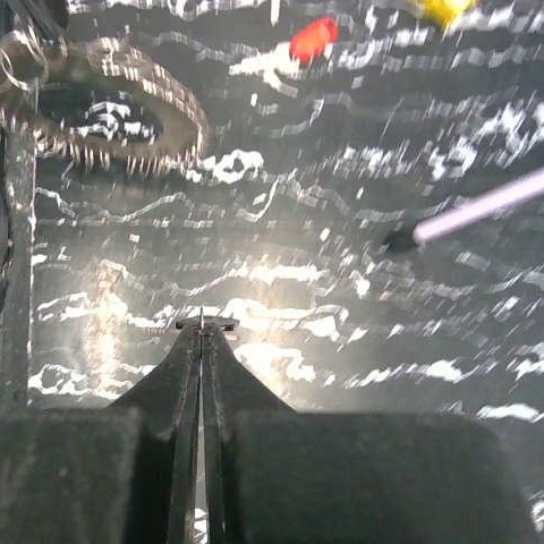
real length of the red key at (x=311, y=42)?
5.3 centimetres
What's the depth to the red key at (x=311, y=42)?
39.8 centimetres
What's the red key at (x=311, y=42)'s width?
2.6 centimetres
